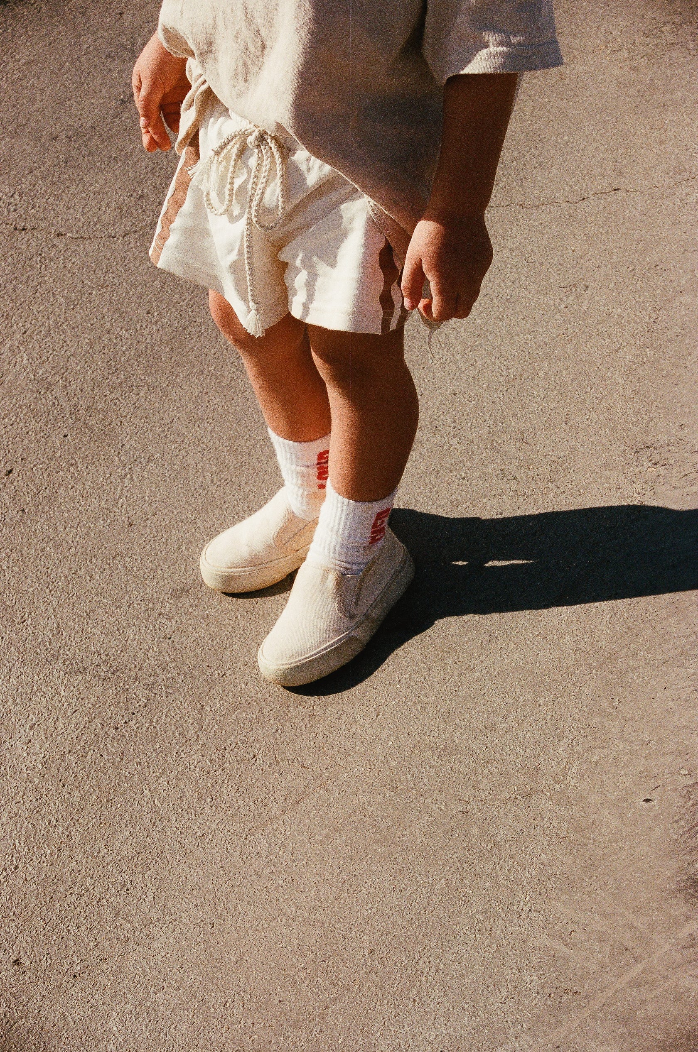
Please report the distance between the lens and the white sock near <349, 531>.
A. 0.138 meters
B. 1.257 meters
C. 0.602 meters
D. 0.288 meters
B
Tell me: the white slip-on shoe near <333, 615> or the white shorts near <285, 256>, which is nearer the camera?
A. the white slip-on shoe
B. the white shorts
B
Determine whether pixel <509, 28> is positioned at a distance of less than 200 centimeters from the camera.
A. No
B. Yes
B
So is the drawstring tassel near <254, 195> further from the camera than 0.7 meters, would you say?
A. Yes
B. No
A
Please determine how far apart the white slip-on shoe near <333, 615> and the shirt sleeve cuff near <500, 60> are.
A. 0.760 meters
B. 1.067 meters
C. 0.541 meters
C
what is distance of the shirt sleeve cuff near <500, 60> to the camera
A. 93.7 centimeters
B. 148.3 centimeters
A
